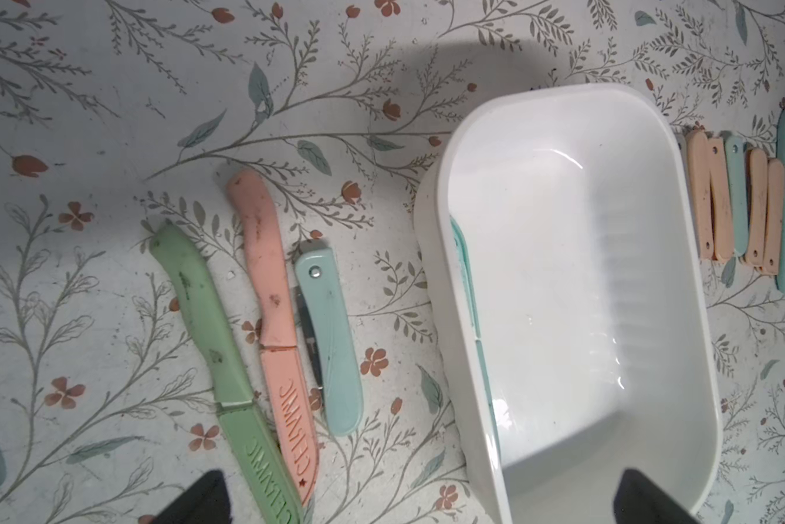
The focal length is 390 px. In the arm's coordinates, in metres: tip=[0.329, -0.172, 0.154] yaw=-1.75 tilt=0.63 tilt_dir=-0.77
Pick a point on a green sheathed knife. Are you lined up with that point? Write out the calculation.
Green sheathed knife: pixel (172, 247)
Spot straight below the gripper: (331, 375)
Error right in the image ~ -0.075 m
Error up in the image ~ 0.063 m
Image right, in the arm's axes = (cos(yaw), sin(yaw)) = (cos(-1.75), sin(-1.75)) = (-0.178, -0.984)
Image up, in the arm's axes = (-sin(yaw), cos(yaw)) = (0.984, -0.178)
Move = error right * image right + error up * image up = -0.075 * (-0.178, -0.984) + 0.063 * (0.984, -0.178) = (0.075, 0.063) m
New position = tip + move = (0.329, -0.172) + (0.075, 0.063) = (0.404, -0.109) m
Distance to move = sqrt(0.075**2 + 0.063**2) = 0.098 m
Lined up (within 0.02 m)? 0.098 >= 0.02, so no
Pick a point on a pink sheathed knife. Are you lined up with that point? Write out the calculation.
Pink sheathed knife: pixel (246, 191)
Spot straight below the gripper: (331, 375)
Error right in the image ~ -0.044 m
Error up in the image ~ 0.090 m
Image right, in the arm's axes = (cos(yaw), sin(yaw)) = (cos(-1.75), sin(-1.75)) = (-0.178, -0.984)
Image up, in the arm's axes = (-sin(yaw), cos(yaw)) = (0.984, -0.178)
Move = error right * image right + error up * image up = -0.044 * (-0.178, -0.984) + 0.090 * (0.984, -0.178) = (0.096, 0.027) m
New position = tip + move = (0.329, -0.172) + (0.096, 0.027) = (0.425, -0.145) m
Distance to move = sqrt(0.096**2 + 0.027**2) = 0.100 m
Lined up (within 0.02 m)? 0.100 >= 0.02, so no
